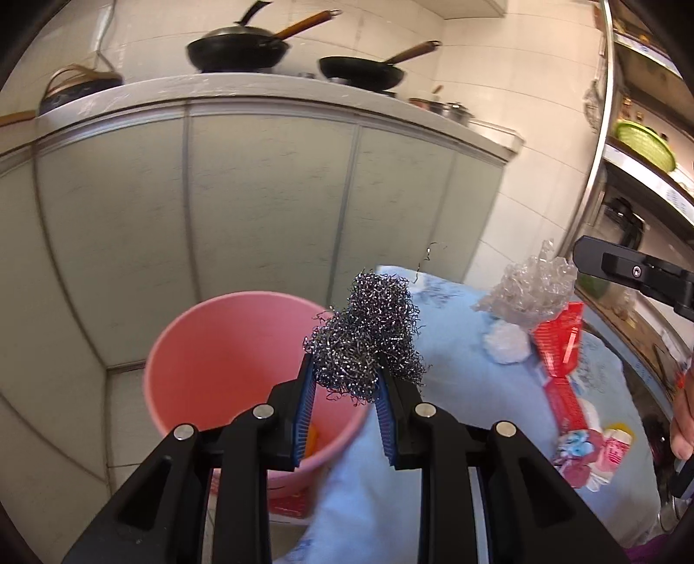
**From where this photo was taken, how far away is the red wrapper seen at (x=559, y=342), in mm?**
255 millimeters

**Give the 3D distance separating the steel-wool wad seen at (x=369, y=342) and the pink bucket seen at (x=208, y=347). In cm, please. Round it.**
27 centimeters

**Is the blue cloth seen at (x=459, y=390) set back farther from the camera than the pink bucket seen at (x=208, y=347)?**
no

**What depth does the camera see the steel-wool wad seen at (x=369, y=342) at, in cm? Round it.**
12 centimeters

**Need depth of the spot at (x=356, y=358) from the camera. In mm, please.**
112 millimeters

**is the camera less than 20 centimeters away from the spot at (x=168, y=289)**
no

